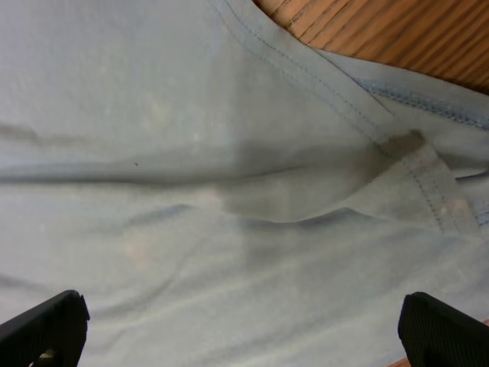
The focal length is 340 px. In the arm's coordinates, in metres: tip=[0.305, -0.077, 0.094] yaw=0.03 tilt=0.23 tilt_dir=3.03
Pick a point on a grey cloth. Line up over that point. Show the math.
Grey cloth: at (194, 169)
Going straight down, the gripper lands at: (284, 181)
Error right in the image ≈ -0.054 m
Error up in the image ≈ 0.002 m
Image right, in the arm's axes = (cos(yaw), sin(yaw)) = (cos(0.03), sin(0.03)) = (1.000, 0.030)
Image up, in the arm's axes = (-sin(yaw), cos(yaw)) = (-0.030, 1.000)
Move = error right × image right + error up × image up = -0.054 × (1.000, 0.030) + 0.002 × (-0.030, 1.000) = (-0.054, 0.000) m
Goal = tip + move = (0.305, -0.077) + (-0.054, 0.000) = (0.251, -0.077) m
Distance to move = √((-0.054)² + 0.000²) = 0.054 m
Already lined up (within 0.02 m)? 0.054 ≥ 0.02, so no
